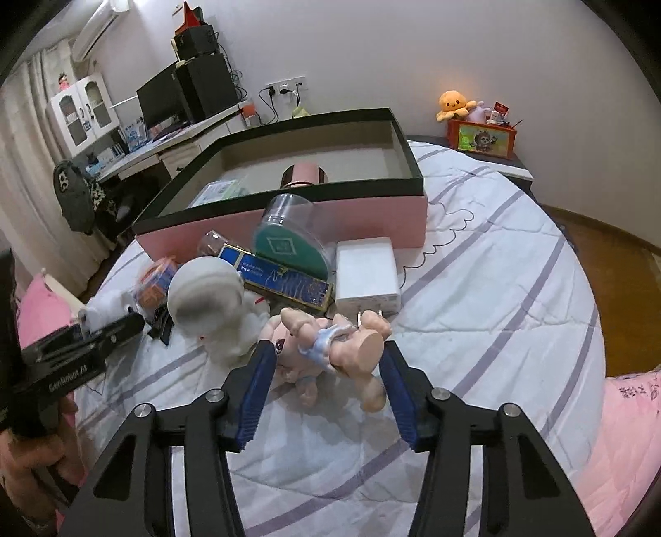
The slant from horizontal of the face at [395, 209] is 89 degrees.
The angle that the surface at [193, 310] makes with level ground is 72 degrees.
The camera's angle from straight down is 44 degrees.
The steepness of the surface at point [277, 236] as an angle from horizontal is 89 degrees.
